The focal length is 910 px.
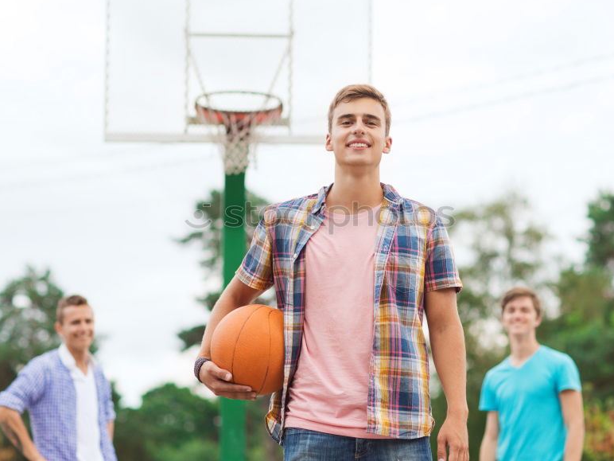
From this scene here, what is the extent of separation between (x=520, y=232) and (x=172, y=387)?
1432 cm

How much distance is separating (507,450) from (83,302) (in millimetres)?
2681

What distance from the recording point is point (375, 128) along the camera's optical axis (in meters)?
3.04

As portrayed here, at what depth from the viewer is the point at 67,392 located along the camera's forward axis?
5.32 meters

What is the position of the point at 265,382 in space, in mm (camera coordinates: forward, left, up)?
(2996, 137, -500)

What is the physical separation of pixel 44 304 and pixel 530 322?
2989 centimetres

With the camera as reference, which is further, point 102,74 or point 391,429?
point 102,74

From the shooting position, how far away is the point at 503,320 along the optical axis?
5.76 m

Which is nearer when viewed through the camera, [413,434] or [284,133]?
[413,434]

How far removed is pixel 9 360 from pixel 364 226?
3111 cm

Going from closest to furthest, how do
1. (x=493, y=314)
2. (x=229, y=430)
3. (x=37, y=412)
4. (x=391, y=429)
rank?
1. (x=391, y=429)
2. (x=37, y=412)
3. (x=229, y=430)
4. (x=493, y=314)

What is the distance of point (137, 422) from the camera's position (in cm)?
3217

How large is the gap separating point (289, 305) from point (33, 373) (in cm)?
284

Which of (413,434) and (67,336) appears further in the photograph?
(67,336)

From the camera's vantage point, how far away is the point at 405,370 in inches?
112

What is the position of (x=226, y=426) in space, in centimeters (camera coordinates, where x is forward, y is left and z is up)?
(736, 65, -158)

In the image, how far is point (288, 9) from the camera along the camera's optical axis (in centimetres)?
861

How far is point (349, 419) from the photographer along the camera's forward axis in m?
2.79

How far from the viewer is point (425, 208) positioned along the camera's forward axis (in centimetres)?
311

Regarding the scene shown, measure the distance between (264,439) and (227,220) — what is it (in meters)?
22.2

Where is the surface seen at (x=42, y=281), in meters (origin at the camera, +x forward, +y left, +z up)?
(34.01, 9.87, -1.90)

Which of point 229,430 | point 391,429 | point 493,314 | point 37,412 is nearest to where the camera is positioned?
point 391,429

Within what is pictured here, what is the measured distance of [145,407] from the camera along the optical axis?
3321 centimetres
